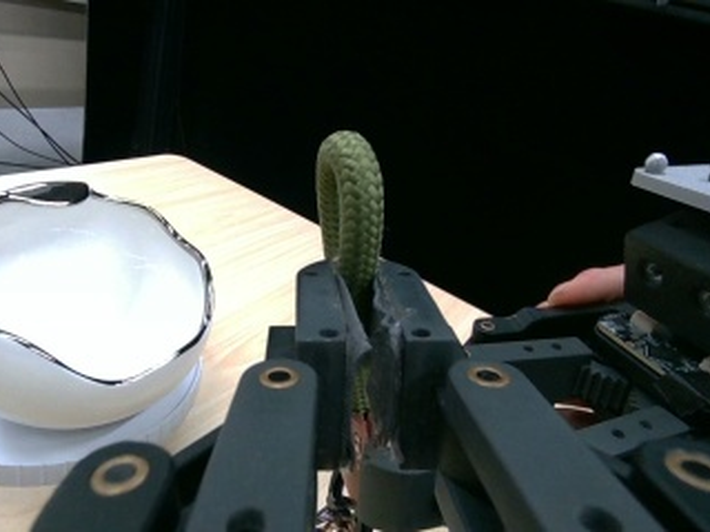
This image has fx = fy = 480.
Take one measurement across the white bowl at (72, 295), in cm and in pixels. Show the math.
True span ≈ 12.9 cm
Edge pixels: (24, 422), (111, 197)
Span in the image = √((111 − 24)² + (422 − 197)²) = 241 px
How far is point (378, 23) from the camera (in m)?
0.973
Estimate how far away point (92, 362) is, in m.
0.280
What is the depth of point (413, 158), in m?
1.011
